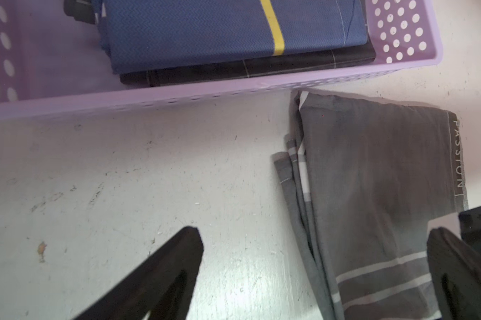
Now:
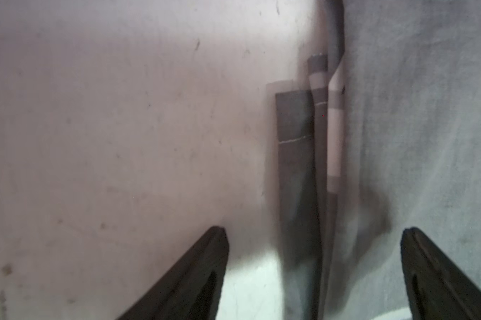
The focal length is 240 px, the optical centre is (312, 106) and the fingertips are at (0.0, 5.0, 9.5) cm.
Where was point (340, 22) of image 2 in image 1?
[300, 125]
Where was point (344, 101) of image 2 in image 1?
[305, 158]
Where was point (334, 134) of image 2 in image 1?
[303, 173]
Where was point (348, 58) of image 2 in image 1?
[306, 140]
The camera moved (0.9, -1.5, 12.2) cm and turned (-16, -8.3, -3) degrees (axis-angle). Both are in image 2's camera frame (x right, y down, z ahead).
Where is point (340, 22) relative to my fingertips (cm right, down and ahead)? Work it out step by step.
Match in image 1: (300, 125)
Lens distortion: small, but non-square pixels can throw off triangulation
Depth ≈ 9.8 cm
Right of the camera ≈ 1.1 cm
Down from the camera ≈ -3.2 cm
From the fingertips = (right, down, depth) − fingertips = (1.1, -3.2, 9.8) − (0.0, 5.0, 9.5) = (1.1, -8.2, 0.3) cm
Would the fingertips close on that exact spot? no
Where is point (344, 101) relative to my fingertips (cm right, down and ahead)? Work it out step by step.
Match in image 1: (305, 158)
Lens distortion: small, but non-square pixels can throw off triangulation
Depth ≈ 9.6 cm
Right of the camera = (x − centre x) × depth / focal length = (344 − 312) × 9.6 / 240 = 1.3 cm
Down from the camera = (y − centre y) × depth / focal length = (101 − 106) × 9.6 / 240 = -0.2 cm
From the fingertips = (right, down, depth) − fingertips = (1.3, -0.2, 9.6) − (0.0, 5.0, 9.5) = (1.3, -5.2, 0.1) cm
Would the fingertips close on that exact spot? no
